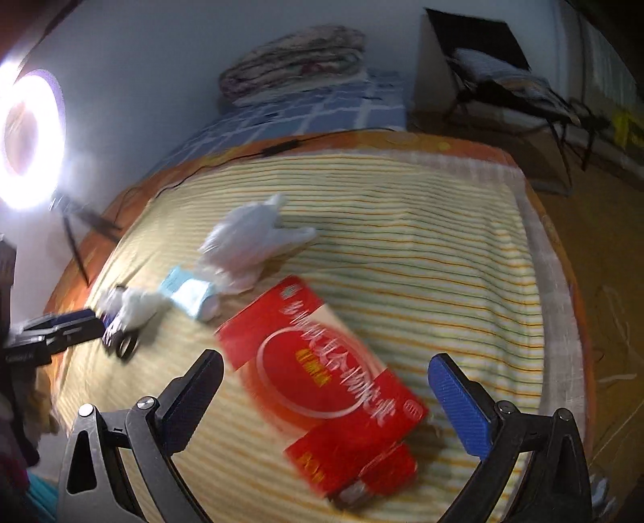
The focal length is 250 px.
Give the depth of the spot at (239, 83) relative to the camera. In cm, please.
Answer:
Looking through the camera, the spot at (239, 83) is about 89.7cm away.
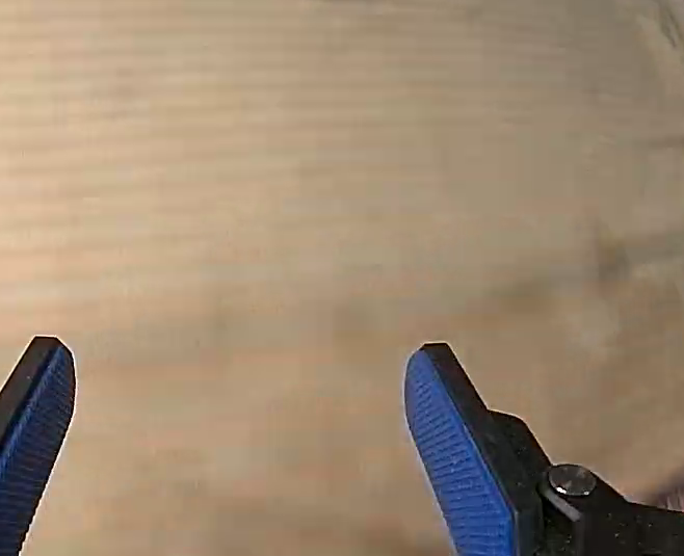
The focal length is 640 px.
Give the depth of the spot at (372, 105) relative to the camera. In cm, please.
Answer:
Looking through the camera, the spot at (372, 105) is about 22.9cm away.
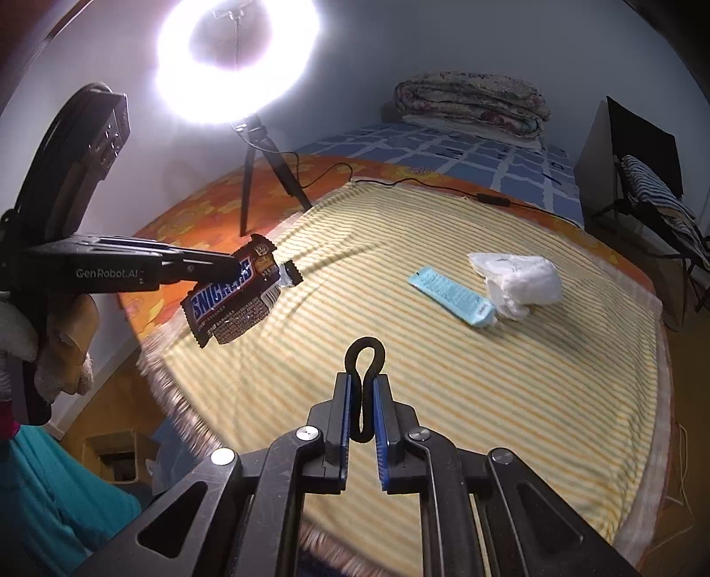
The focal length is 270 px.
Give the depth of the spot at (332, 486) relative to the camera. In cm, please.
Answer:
Looking through the camera, the spot at (332, 486) is about 6.2cm away.
